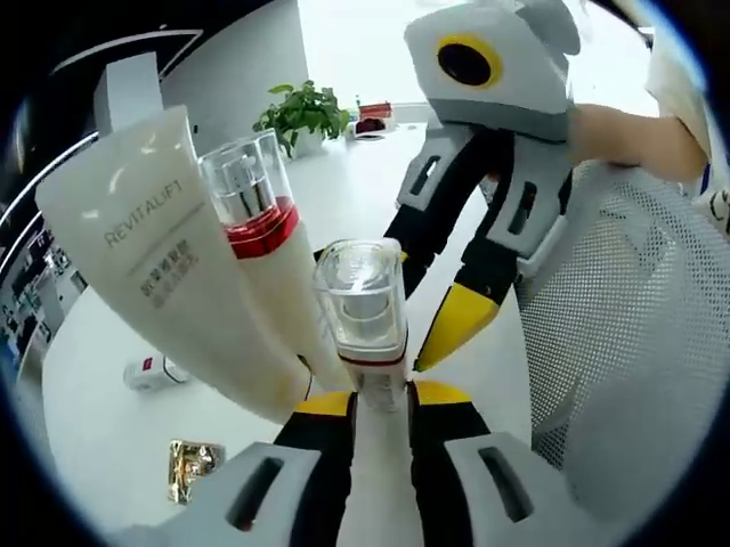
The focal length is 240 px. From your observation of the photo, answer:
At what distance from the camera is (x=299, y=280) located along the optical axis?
0.114m

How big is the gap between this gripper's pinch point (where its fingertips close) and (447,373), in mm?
75

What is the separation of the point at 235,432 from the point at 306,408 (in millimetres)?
116

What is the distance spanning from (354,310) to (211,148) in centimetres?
334.3

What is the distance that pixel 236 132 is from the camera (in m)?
2.123

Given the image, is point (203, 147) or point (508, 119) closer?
point (508, 119)

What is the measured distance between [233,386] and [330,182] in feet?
1.699

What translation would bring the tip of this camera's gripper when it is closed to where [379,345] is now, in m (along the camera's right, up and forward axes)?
(0.005, 0.026, -0.047)

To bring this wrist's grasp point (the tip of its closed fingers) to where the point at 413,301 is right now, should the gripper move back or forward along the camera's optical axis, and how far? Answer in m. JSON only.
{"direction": "forward", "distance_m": 0.098}

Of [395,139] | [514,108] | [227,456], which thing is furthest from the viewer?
[395,139]

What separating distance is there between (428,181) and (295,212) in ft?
0.233

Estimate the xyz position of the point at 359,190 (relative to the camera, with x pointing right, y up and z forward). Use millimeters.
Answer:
(-21, 163, 462)

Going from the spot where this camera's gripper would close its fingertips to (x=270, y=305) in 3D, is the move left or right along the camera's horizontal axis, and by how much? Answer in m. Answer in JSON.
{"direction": "left", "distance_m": 0.044}

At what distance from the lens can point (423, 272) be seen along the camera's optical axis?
130 millimetres

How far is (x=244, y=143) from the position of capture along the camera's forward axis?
0.253ft

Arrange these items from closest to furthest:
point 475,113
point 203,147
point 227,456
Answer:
1. point 475,113
2. point 227,456
3. point 203,147

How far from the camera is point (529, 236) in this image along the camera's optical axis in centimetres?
8.3

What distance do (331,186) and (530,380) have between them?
502 mm

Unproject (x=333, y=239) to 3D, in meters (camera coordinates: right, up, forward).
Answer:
(-0.050, 0.045, 0.324)

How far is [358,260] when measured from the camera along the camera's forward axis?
0.259 ft

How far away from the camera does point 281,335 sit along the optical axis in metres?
0.114

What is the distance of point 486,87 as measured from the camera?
0.230ft

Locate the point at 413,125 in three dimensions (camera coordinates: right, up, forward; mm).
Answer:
(286, 980, 1377)

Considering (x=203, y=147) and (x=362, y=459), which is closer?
(x=362, y=459)

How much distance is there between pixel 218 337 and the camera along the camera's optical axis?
70mm

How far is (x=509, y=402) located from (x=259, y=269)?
0.178m

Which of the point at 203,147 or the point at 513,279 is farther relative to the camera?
the point at 203,147
